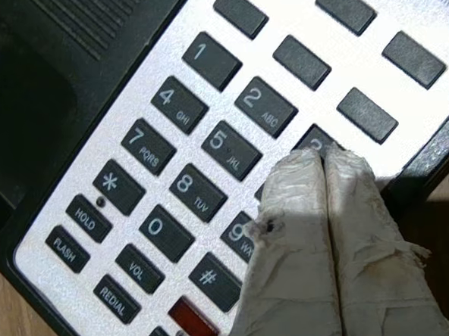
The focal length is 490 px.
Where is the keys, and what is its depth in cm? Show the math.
Position in the image: (218, 148)
Edge pixels: (211, 134), (252, 169)
Span in the image = sqrt((252 - 211)^2 + (169 - 134)^2) = 54 px
Real span: about 1.5 cm
Distance from the camera = focal length * real span / span in the image = 490 * 1.5 / 54 = 13.6 cm
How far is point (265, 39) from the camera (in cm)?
13.2
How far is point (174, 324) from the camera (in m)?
0.143
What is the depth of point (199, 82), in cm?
13.7
